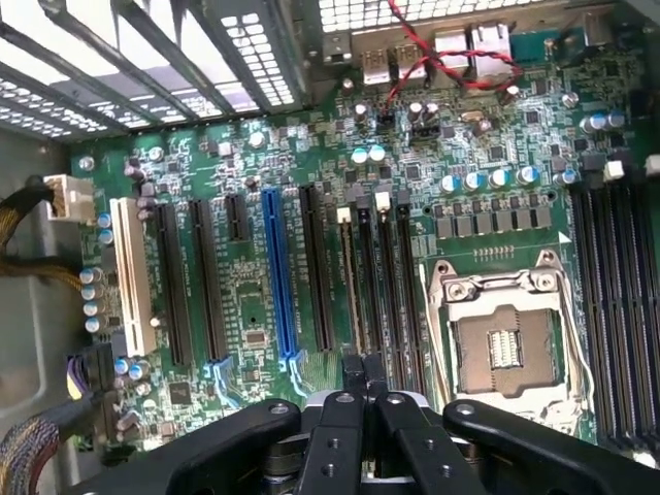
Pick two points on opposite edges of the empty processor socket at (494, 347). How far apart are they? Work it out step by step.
Actual size ~ 7.4 cm
Edge pixels: (435, 353), (578, 339)
Apparent size = sqrt((578 - 435)**2 + (353 - 339)**2) = 144 px
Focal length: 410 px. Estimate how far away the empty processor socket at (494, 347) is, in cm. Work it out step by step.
Distance = focal length * actual size / apparent size = 410 * 7.4 / 144 = 21.1 cm
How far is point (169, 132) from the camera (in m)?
0.228
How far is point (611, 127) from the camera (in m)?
0.209
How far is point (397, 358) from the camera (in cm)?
21.8
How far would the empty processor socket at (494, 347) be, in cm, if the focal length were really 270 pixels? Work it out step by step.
Distance = focal length * actual size / apparent size = 270 * 7.4 / 144 = 13.9 cm
